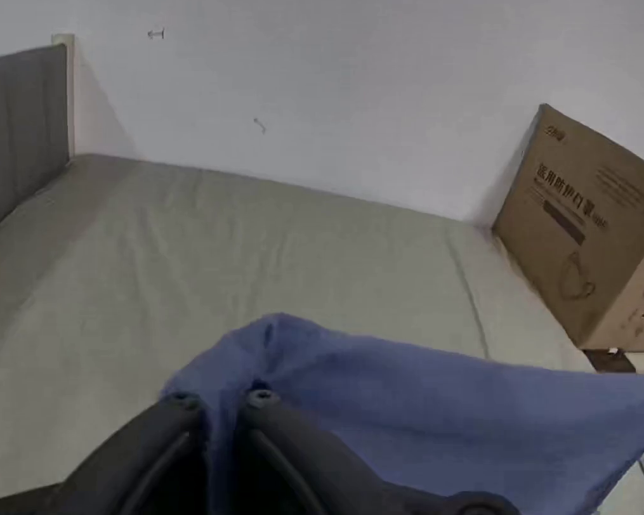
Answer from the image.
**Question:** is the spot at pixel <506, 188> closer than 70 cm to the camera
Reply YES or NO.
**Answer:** NO

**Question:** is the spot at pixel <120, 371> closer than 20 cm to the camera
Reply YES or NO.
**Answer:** NO

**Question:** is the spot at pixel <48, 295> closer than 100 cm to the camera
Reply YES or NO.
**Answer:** YES

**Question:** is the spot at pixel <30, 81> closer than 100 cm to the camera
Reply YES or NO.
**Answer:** YES

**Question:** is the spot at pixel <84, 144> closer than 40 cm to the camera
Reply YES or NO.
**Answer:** NO

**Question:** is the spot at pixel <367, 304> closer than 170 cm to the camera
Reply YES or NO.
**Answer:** YES

